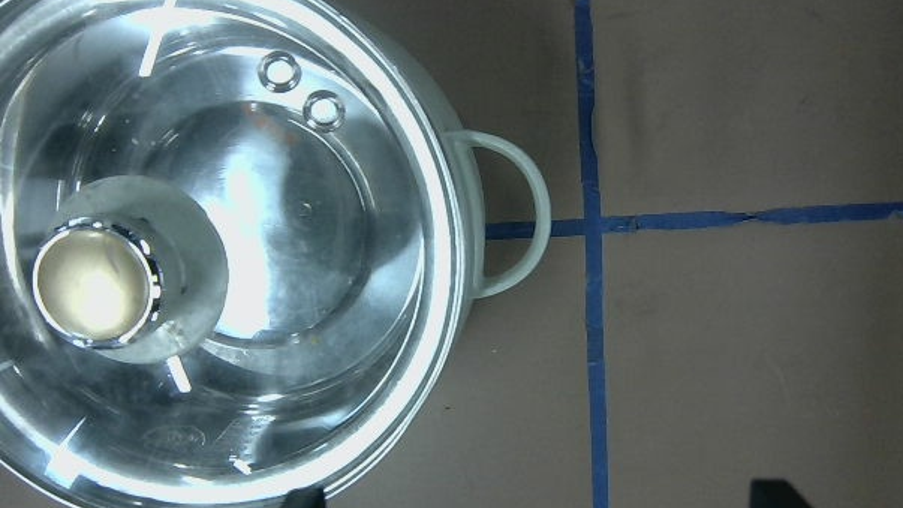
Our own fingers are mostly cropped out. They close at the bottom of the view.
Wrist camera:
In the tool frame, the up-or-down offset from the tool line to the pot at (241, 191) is 0.06 m up.
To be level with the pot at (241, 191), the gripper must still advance 0.21 m.
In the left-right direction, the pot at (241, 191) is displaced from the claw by 0.14 m left.
